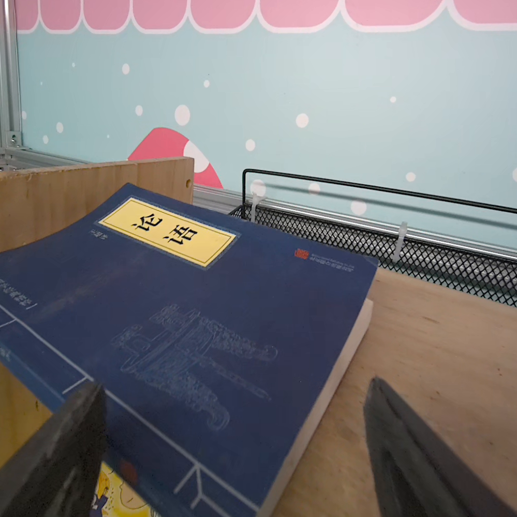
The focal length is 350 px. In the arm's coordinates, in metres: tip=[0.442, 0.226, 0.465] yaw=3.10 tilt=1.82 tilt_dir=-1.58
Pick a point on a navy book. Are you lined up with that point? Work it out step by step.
Navy book: at (172, 301)
Where the gripper would land if lowered vertically: (224, 455)
Offset right in the picture ~ -0.026 m
Offset up in the picture ~ 0.064 m
Picture right, in the arm's axes = (cos(yaw), sin(yaw)) = (cos(3.10), sin(3.10)) = (-0.999, 0.042)
Picture up, in the arm's axes = (-sin(yaw), cos(yaw)) = (-0.042, -0.999)
Move = offset right * picture right + offset up * picture up = -0.026 * (-0.999, 0.042) + 0.064 * (-0.042, -0.999) = (0.023, -0.065) m
Goal = tip + move = (0.442, 0.226) + (0.023, -0.065) = (0.465, 0.161) m
Distance to move = sqrt(0.023**2 + (-0.065)**2) = 0.069 m
Lined up (within 0.02 m)? 0.069 >= 0.02, so no
